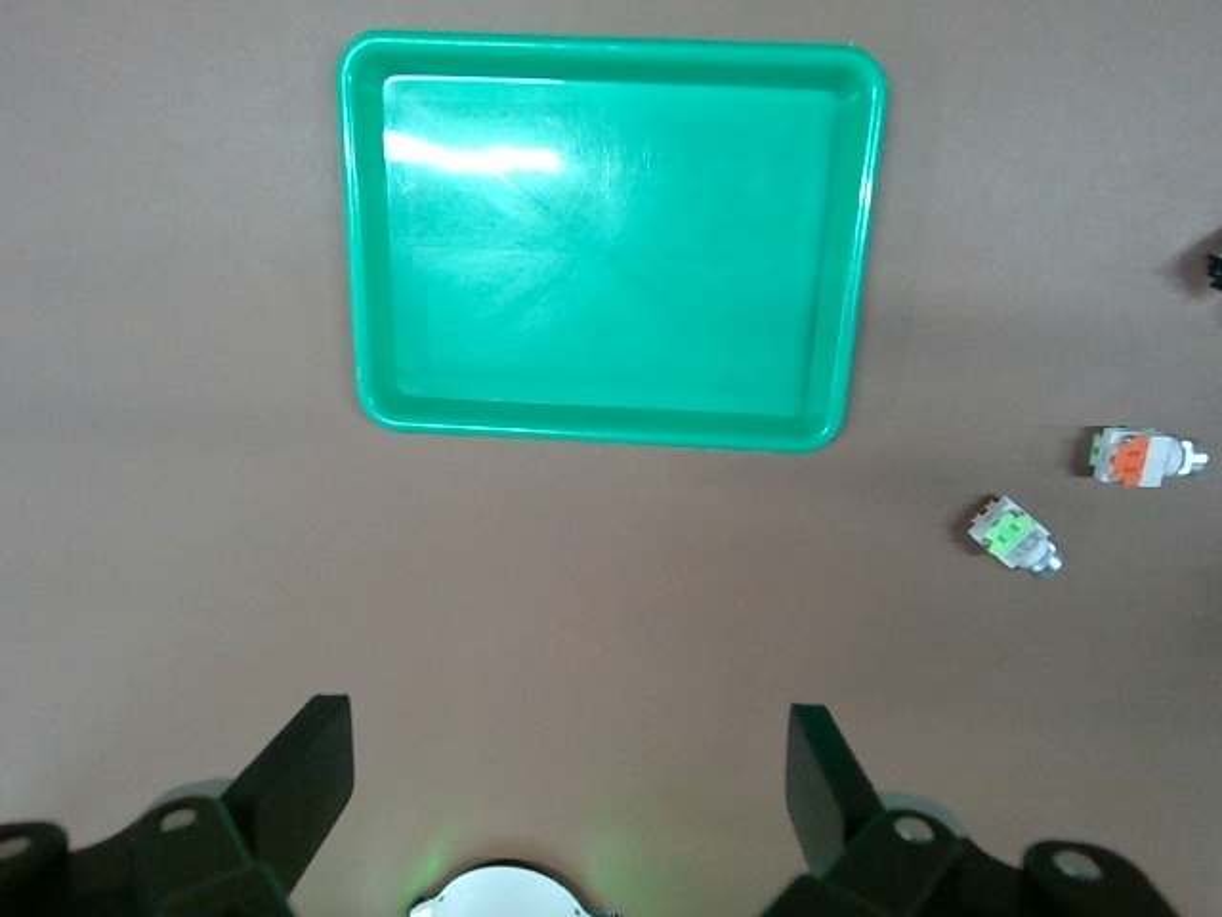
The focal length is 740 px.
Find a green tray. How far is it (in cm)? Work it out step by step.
Location: (608, 230)
Endpoints: (350, 233), (864, 250)
Apparent size = sqrt((864 - 350)^2 + (250 - 233)^2) = 514 px
Actual size ≈ 33.3 cm
Depth = focal length * actual size / apparent size = 740 * 33.3 / 514 = 47.9 cm
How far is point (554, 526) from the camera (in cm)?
56.5
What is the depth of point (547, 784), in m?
0.641
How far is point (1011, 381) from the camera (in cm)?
51.6
